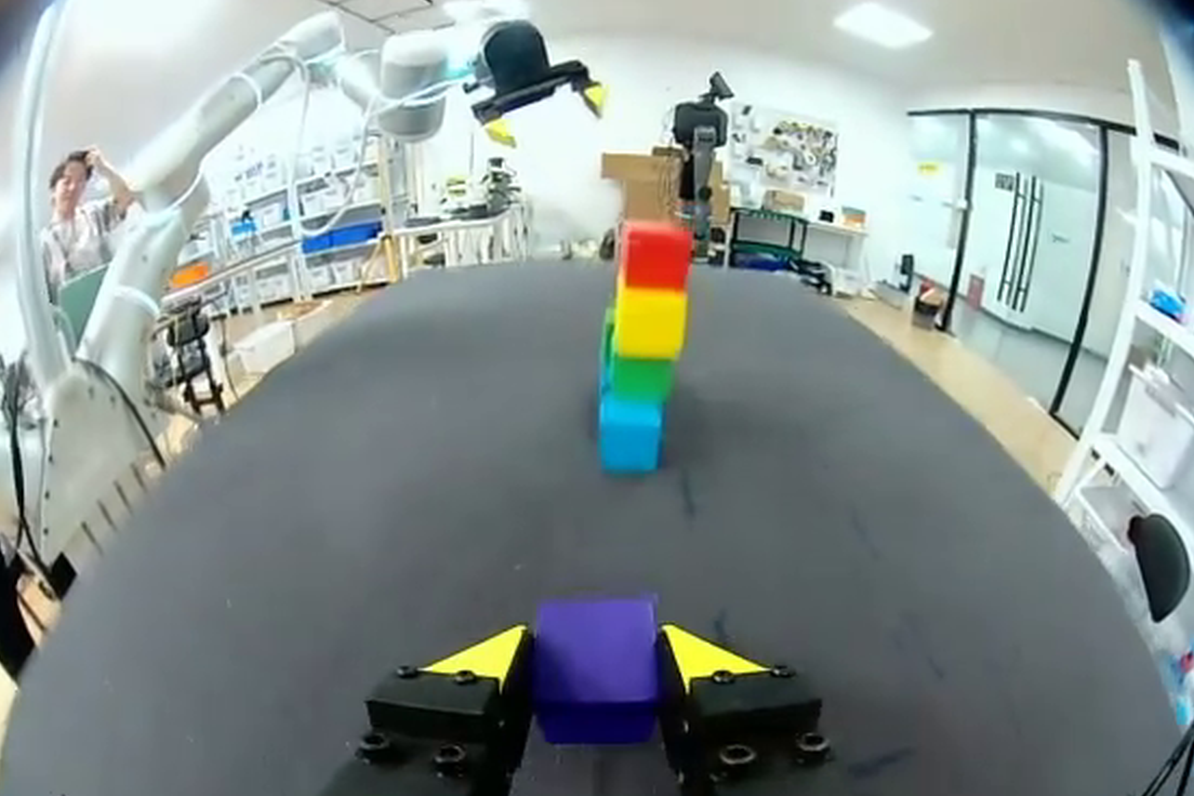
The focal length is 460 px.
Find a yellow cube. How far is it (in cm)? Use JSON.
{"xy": [652, 319], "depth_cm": 21.1}
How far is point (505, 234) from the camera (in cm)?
287.7
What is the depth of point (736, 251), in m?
3.556
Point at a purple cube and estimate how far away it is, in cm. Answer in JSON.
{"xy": [593, 643], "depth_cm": 10.1}
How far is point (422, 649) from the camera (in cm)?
15.1
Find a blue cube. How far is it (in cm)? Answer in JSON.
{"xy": [628, 427], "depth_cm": 22.9}
